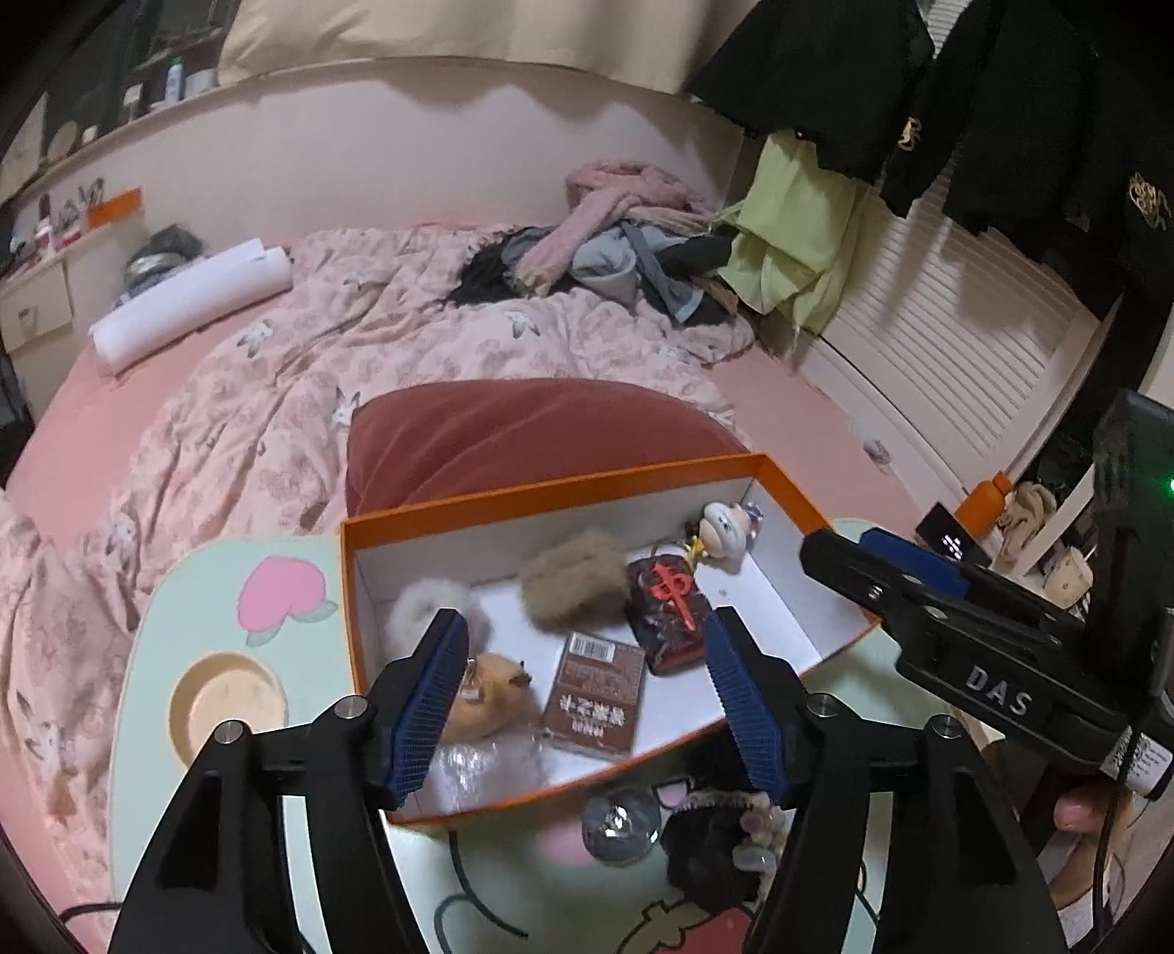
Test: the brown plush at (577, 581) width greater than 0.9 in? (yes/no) yes
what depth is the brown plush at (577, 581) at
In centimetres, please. 21
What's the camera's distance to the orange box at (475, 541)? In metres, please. 0.21
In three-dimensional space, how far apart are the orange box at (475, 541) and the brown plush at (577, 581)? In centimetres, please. 5
